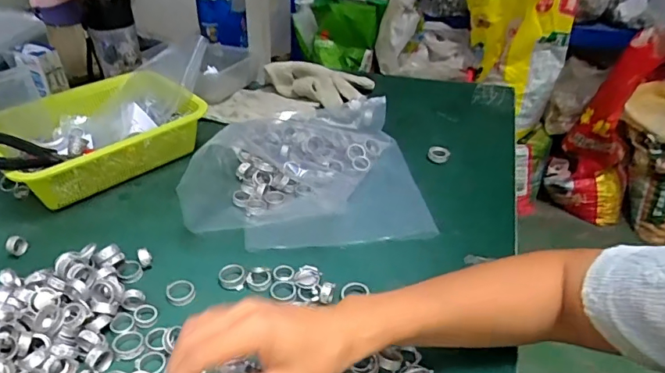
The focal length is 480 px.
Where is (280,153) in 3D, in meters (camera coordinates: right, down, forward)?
(-0.074, -0.045, 0.667)

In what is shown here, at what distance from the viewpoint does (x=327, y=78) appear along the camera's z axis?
0.83 metres

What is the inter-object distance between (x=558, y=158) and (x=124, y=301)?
1610mm

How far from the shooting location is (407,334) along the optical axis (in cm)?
32.7

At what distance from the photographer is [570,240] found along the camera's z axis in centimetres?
174.0

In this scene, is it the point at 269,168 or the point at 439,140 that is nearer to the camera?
the point at 269,168

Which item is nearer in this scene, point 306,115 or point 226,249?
point 226,249

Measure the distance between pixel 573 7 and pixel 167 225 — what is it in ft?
4.43

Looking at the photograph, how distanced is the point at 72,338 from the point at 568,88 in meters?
1.70

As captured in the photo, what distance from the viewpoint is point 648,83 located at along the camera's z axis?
67.31 inches

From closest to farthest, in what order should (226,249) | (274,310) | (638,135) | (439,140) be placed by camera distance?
(274,310)
(226,249)
(439,140)
(638,135)

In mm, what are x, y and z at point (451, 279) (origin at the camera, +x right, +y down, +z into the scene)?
(93, 75, 380)

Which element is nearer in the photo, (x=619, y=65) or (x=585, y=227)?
(x=619, y=65)

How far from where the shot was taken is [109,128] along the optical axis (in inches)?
25.63

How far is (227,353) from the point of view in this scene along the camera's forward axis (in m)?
0.27

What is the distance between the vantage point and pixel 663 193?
1.65 m

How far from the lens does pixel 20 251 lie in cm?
50.6

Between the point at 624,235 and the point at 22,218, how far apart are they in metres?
1.83

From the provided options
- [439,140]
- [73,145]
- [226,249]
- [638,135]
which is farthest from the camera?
[638,135]

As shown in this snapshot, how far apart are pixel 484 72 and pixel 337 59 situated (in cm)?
50.8

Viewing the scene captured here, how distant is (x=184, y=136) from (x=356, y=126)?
26.0 centimetres

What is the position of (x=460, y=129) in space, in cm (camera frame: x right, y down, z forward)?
(18.9, -8.3, 74.7)

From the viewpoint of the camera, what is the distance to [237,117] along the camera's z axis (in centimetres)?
76.9
